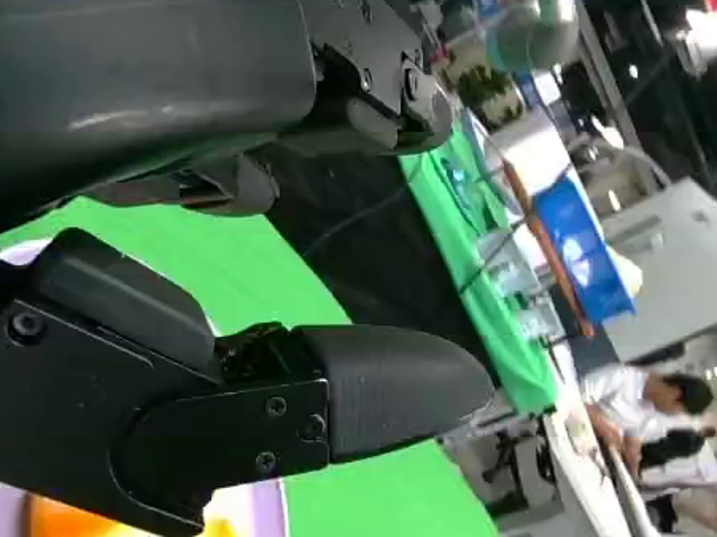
Comparing the point at column 530, row 286 and the point at column 544, row 528, the more distant object is the point at column 544, row 528.
The estimated depth of the point at column 226, row 493 from the camera is 30 cm.
Looking through the camera, the point at column 692, row 278 is about 133 cm away.
The vector from the point at column 557, row 92 to the point at column 530, row 286 has a length of 468 cm.
The distance from the camera to the point at column 643, row 116 comes out to 526 cm.
In this image, the depth of the point at column 557, row 92 is roughly 525 cm.
The distance between the lens and the point at column 301, row 161 is 85 cm.
